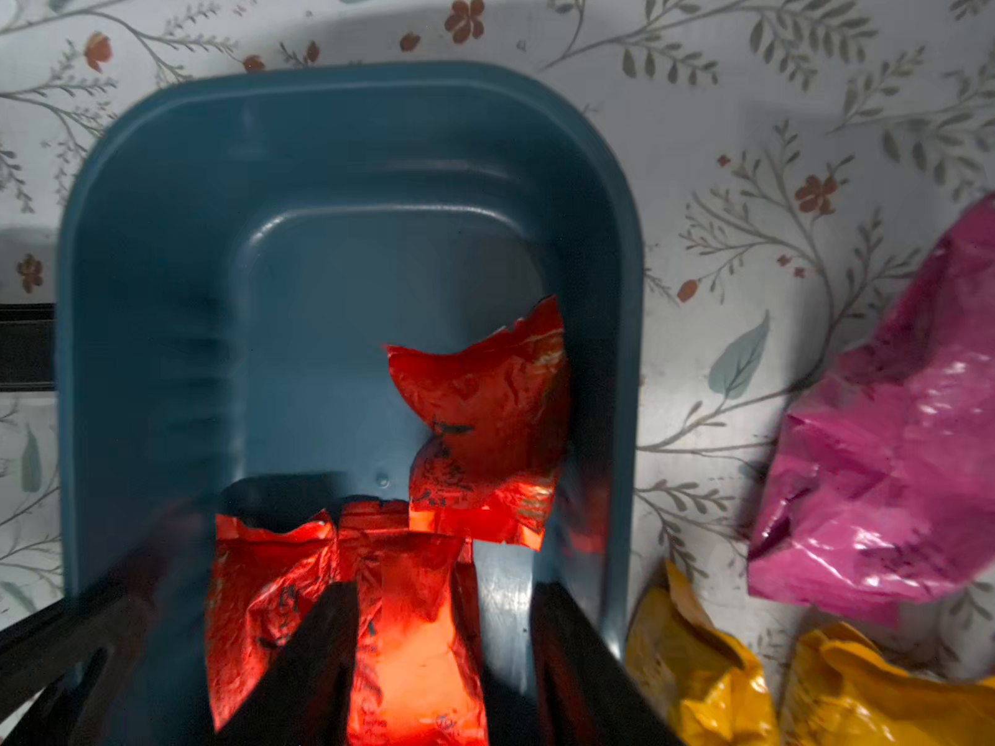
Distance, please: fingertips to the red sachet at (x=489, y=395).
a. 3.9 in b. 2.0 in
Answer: b. 2.0 in
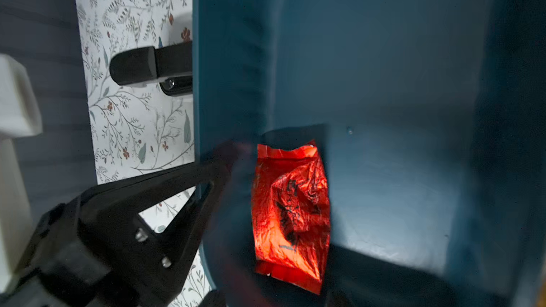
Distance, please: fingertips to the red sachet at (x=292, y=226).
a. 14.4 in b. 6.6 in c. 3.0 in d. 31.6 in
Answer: c. 3.0 in
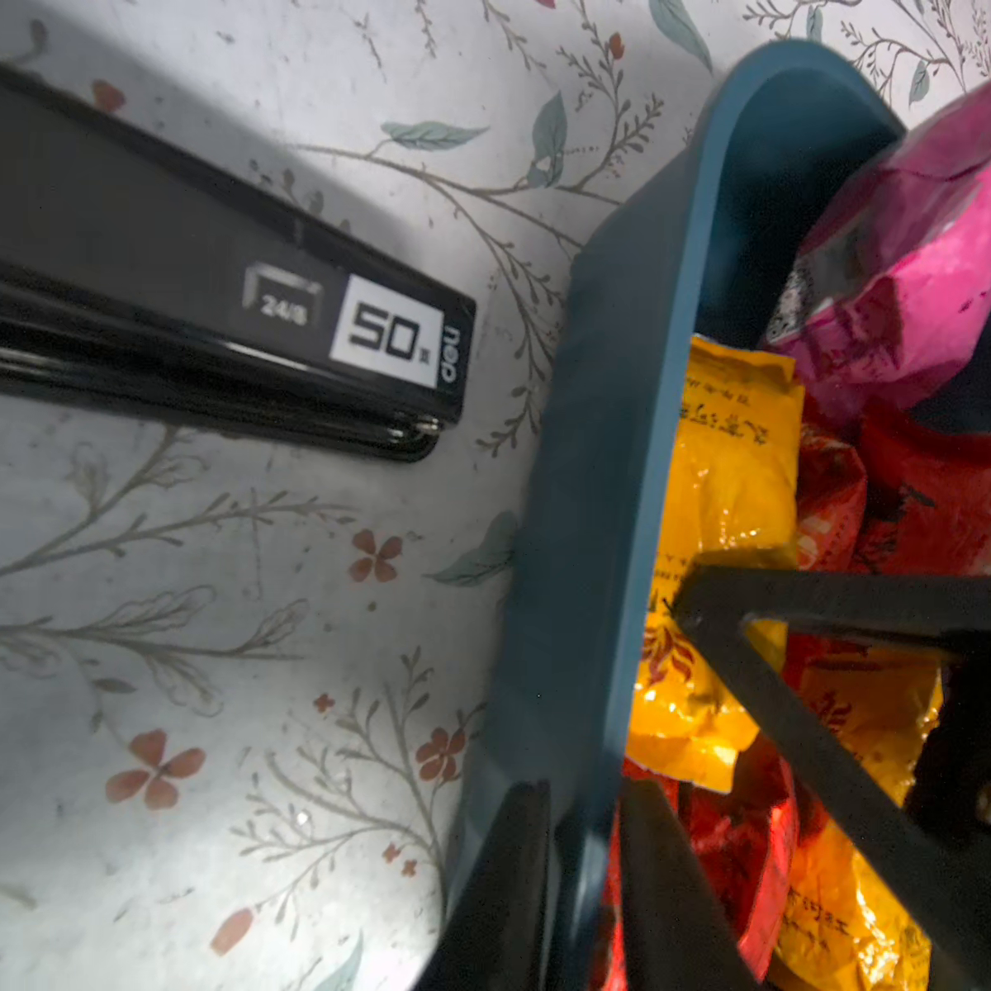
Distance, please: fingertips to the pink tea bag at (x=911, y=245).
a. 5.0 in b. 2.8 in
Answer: a. 5.0 in
